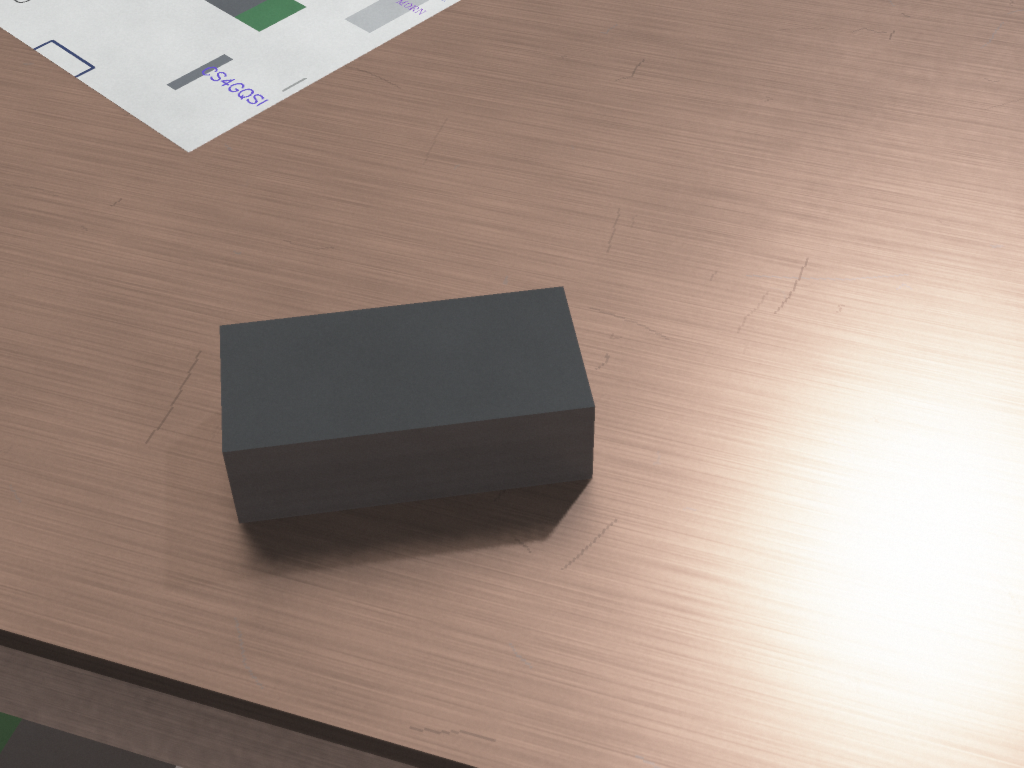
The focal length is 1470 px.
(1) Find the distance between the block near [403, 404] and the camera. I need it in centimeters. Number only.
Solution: 27.0
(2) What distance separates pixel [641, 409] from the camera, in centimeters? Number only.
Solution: 29.6
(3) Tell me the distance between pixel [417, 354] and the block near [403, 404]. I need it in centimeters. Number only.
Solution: 1.3
